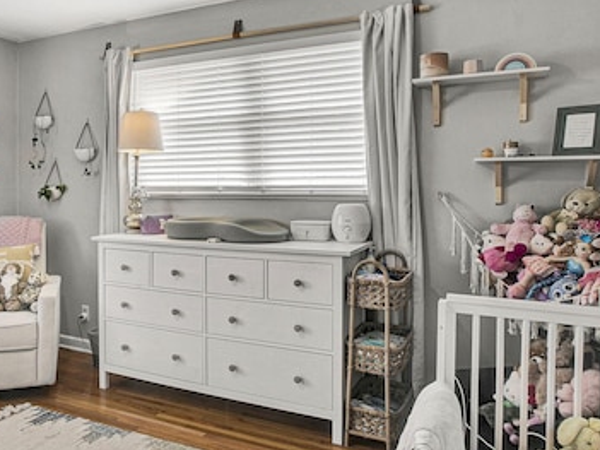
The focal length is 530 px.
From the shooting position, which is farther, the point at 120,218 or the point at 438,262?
the point at 120,218

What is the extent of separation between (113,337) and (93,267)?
2.86 ft

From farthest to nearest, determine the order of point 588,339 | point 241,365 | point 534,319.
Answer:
point 241,365, point 588,339, point 534,319

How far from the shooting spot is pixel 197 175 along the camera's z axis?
3.47 meters

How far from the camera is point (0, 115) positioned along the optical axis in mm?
3867

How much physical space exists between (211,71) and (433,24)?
1356 mm

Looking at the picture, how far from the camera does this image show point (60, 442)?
8.30ft

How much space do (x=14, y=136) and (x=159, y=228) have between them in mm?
1700

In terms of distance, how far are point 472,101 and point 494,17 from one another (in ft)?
1.38

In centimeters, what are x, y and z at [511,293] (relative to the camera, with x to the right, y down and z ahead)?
(88, 28, 244)

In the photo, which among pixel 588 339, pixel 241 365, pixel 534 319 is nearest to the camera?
pixel 534 319

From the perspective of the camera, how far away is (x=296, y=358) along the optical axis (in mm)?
2759

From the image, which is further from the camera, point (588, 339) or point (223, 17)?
point (223, 17)

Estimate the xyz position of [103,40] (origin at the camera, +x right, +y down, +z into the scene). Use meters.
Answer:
(-1.44, -1.35, 3.69)

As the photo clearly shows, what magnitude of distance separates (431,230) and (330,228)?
52 cm

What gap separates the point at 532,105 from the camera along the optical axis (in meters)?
2.75

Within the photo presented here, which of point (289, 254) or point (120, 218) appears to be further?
point (120, 218)

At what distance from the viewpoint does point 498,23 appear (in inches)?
110

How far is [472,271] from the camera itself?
276cm

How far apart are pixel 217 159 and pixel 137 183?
0.66 m

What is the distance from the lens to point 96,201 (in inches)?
149

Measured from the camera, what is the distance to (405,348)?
2.85m

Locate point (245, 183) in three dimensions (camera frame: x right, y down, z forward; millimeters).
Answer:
(-356, -261, 3346)
